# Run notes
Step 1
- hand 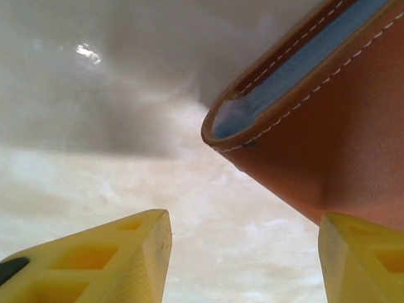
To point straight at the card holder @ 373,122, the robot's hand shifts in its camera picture up.
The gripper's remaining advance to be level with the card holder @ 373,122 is 5 millimeters.
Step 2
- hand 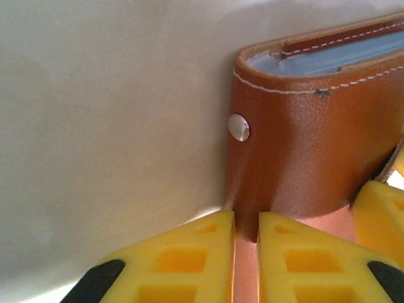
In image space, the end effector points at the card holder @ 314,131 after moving up.
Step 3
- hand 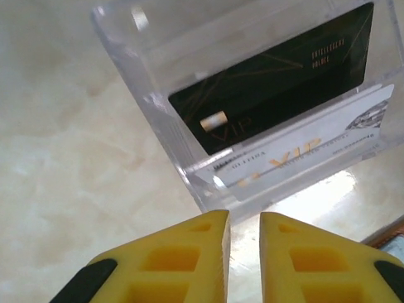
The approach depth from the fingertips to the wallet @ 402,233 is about 77 millimeters.
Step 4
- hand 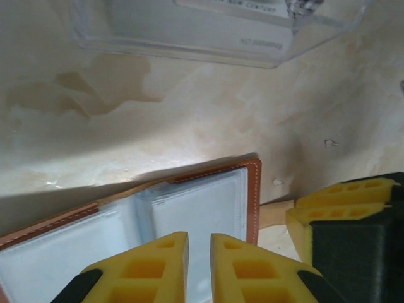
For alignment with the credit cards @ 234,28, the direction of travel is right.
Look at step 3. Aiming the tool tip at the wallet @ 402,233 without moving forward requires 97 millimeters right and 85 millimeters down.
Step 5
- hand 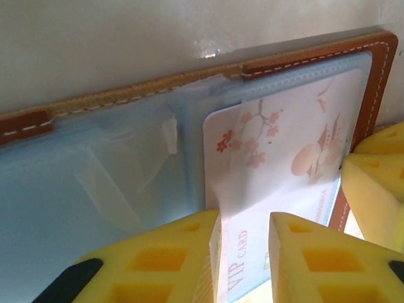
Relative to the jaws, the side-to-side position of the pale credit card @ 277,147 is 9 millimeters right.
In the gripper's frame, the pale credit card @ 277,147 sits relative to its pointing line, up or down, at 20 millimeters up.
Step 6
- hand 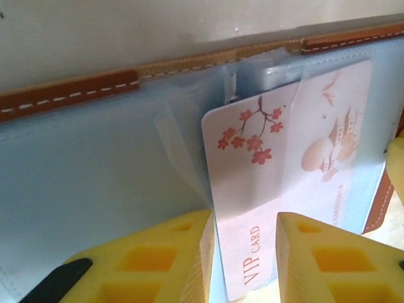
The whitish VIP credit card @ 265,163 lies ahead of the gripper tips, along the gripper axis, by 8 millimeters.
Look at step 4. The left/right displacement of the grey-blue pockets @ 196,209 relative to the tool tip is 2 millimeters left.
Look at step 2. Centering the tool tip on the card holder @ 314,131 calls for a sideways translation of 16 millimeters right.
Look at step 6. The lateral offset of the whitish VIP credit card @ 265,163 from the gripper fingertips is 6 millimeters right.
